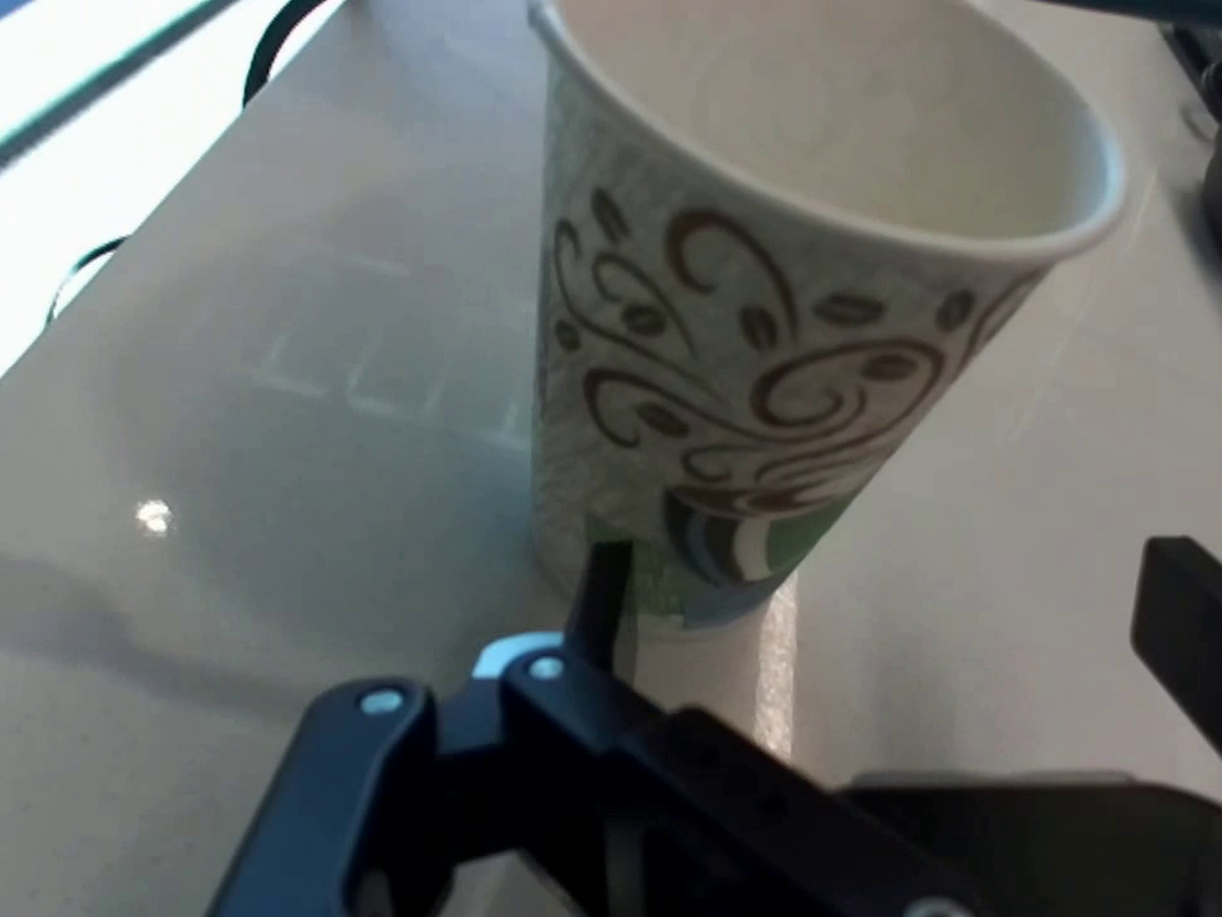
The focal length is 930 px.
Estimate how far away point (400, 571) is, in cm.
19.2
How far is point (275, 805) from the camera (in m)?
0.091
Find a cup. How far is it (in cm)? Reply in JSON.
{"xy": [836, 167], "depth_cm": 18.0}
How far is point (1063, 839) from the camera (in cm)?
8.8
